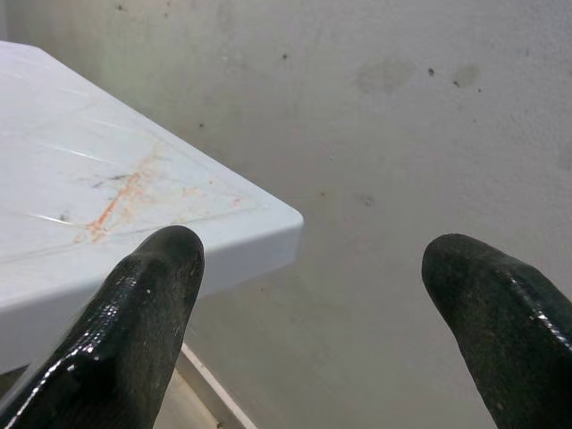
the depth at the spot at pixel x=486, y=114 (mm)? Digits only. 397
depth from camera for the spot at pixel x=243, y=248
In mm, please. Digits only. 298
Is the spot at pixel x=205, y=399 less than 2000 mm from the camera? yes
Is the spot at pixel x=485, y=180 in excess of 300 mm from the lens? yes
Check whether the spot at pixel x=526, y=223 lies at a greater depth than the spot at pixel x=349, y=24. no
Any idea how far the spot at pixel x=485, y=180 is from the spot at pixel x=243, y=248 (mm)? Digits only. 289
The spot at pixel x=124, y=46 is how far from the camera (mm)? Digits only. 885
Kindly provide the distance between the spot at pixel x=205, y=399 and the spot at pixel x=349, y=24. In mm, please. Digits only. 891
